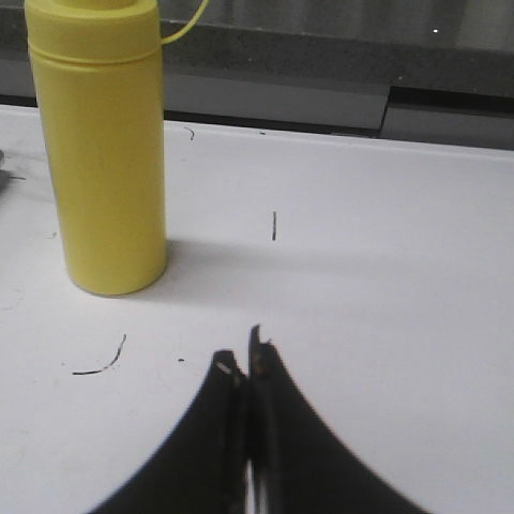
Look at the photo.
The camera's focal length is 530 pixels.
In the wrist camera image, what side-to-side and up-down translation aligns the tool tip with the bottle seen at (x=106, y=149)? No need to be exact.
Left by 0.07 metres, then up by 0.02 metres
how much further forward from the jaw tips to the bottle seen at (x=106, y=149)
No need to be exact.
0.16 metres
